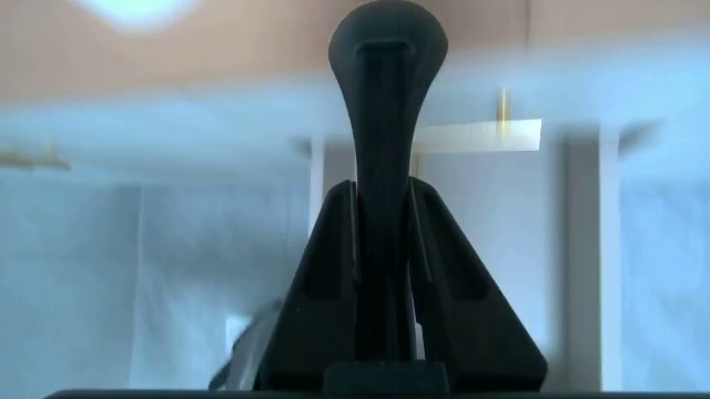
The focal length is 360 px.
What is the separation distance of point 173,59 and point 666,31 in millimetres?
254

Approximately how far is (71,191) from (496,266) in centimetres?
111.1

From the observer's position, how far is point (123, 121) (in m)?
0.343

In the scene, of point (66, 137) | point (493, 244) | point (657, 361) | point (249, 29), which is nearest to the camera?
point (249, 29)

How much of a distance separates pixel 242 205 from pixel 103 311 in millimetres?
551

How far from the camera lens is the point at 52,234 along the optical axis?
3.175 feet

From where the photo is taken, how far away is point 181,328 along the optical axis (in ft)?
3.867

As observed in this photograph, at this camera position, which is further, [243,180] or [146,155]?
[243,180]

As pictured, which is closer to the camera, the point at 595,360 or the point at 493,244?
the point at 595,360

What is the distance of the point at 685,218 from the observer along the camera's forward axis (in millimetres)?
756

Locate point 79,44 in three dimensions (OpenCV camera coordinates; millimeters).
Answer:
(-186, -105, 243)

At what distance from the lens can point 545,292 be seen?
1.764ft

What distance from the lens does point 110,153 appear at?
1.680 feet

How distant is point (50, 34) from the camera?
25.3 cm

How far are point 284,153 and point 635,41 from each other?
0.434 meters

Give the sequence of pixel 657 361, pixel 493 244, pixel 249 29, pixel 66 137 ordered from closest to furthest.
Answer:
pixel 249 29 → pixel 66 137 → pixel 493 244 → pixel 657 361

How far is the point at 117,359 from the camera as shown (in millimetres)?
1166

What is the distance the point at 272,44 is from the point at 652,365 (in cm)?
102.2

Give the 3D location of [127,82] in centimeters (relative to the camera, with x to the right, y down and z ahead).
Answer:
(-14.6, -7.5, 23.2)

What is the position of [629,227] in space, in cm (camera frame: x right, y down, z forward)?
(60.8, 6.4, 78.8)

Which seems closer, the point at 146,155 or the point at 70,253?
the point at 146,155

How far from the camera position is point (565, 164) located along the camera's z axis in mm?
526

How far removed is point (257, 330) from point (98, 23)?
0.689 meters
